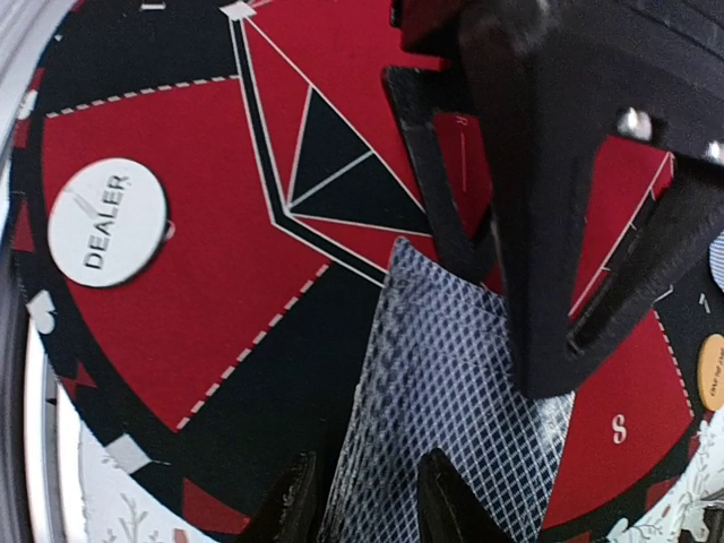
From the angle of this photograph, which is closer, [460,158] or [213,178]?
[213,178]

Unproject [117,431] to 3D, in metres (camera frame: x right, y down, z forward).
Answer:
(-0.080, 0.053, 0.100)

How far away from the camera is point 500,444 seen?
10.8 cm

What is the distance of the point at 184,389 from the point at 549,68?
4.84 inches

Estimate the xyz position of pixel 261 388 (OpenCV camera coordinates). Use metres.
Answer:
(-0.032, 0.038, 0.116)

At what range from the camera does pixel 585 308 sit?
7.6 centimetres

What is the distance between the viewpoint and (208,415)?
4.31 inches

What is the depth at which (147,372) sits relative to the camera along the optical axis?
0.353 feet

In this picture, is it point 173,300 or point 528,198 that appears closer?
point 528,198

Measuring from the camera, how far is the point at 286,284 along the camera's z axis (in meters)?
0.125

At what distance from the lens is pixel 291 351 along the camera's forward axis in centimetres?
12.1

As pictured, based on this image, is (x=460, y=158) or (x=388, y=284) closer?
(x=388, y=284)

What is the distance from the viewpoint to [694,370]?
16.2 centimetres

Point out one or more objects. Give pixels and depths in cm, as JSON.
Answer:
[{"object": "DEALER disc", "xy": [108, 223], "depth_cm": 11.3}]

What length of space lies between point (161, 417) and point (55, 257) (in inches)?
2.64

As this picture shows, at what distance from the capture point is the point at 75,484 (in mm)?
92

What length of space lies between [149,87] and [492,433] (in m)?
0.181

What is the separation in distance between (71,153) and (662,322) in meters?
0.287
